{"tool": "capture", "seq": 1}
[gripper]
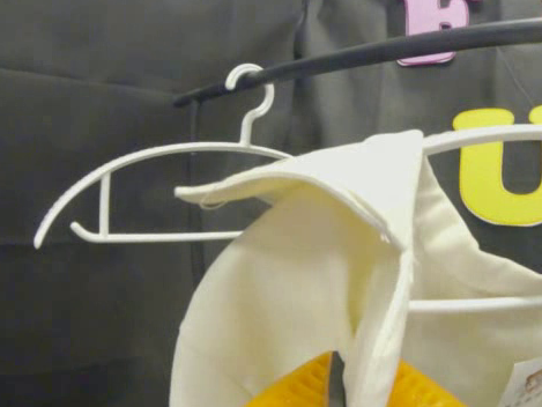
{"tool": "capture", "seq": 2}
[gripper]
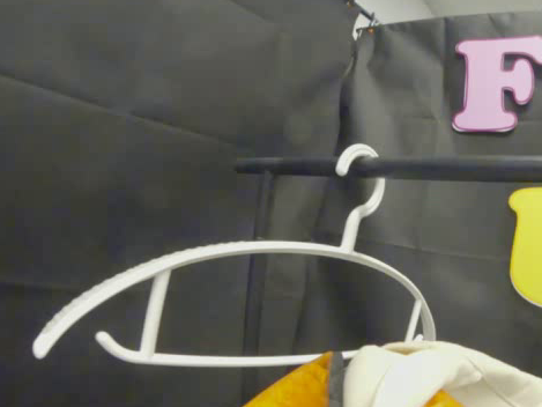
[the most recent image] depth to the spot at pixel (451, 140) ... 0.96 metres.
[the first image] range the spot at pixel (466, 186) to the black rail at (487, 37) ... 0.59 metres.
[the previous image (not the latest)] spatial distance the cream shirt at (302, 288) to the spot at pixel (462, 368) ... 0.11 metres.
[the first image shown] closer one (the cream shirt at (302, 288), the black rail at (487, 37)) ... The cream shirt.
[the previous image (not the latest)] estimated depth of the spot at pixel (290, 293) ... 0.17 metres.
